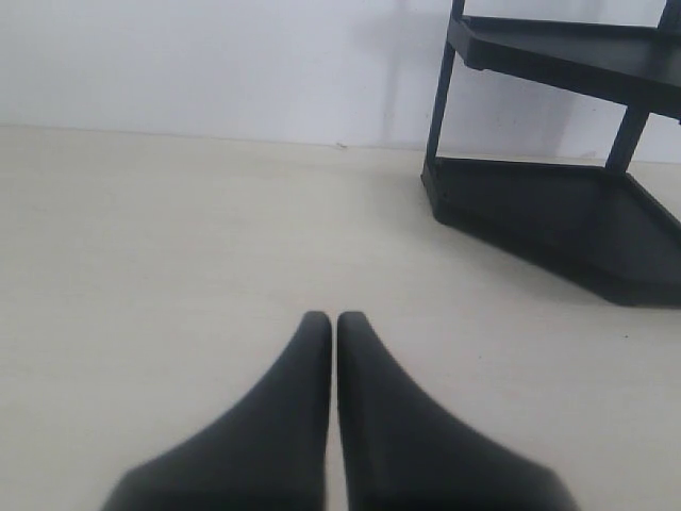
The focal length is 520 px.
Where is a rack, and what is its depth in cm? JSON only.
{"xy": [587, 224], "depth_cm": 52.0}
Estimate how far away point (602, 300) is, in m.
0.444
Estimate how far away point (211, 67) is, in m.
0.637
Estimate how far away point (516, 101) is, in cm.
65.7
